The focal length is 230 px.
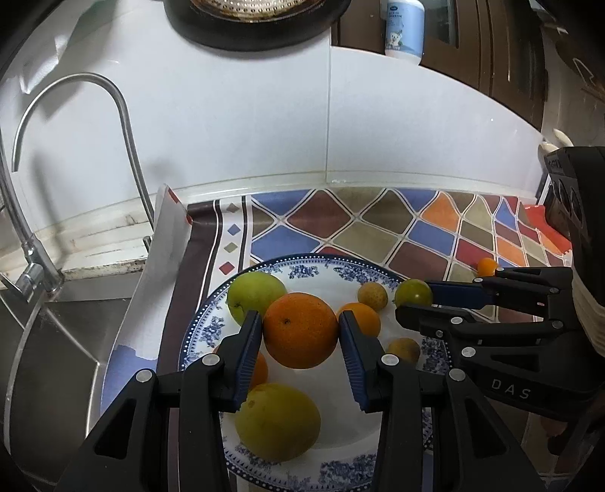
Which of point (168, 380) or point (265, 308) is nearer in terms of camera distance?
point (168, 380)

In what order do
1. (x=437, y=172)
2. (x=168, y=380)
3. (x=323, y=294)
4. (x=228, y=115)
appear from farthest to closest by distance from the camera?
(x=437, y=172) → (x=228, y=115) → (x=323, y=294) → (x=168, y=380)

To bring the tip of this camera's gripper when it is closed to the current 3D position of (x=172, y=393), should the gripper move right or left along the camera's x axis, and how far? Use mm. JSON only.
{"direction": "left", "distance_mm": 45}

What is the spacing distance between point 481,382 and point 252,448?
0.113m

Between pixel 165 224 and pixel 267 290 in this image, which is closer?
pixel 267 290

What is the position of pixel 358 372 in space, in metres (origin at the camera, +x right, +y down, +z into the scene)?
(0.023, 0.045, 0.080)

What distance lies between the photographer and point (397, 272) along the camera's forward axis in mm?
247

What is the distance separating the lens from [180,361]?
0.151 meters

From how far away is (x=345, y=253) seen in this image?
273 millimetres

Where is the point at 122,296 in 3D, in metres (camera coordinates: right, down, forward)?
(-0.232, 0.051, 0.237)

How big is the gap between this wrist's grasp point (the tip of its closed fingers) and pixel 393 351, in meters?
0.079

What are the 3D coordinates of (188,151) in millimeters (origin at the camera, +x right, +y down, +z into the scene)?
(-148, -141, 262)

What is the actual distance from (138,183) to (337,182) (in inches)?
10.40

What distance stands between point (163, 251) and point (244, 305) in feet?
0.403

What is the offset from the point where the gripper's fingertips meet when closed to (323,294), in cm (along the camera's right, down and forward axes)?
(2.3, 0.0, 8.8)

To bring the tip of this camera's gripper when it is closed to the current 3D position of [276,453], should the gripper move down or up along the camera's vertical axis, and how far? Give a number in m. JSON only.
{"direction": "down", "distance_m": 0.064}

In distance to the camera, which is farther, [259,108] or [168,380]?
[259,108]

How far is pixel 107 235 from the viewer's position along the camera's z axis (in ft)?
0.937

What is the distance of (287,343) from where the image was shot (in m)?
0.111

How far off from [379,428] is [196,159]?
1.144ft

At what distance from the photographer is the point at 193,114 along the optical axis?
0.231 meters

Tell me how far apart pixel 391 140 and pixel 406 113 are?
5.1 cm

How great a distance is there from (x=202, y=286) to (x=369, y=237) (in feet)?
0.706

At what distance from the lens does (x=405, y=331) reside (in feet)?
0.590

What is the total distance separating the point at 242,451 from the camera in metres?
0.105

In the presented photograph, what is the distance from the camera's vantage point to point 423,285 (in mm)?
146

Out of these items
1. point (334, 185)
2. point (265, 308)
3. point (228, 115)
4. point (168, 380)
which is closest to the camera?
point (168, 380)
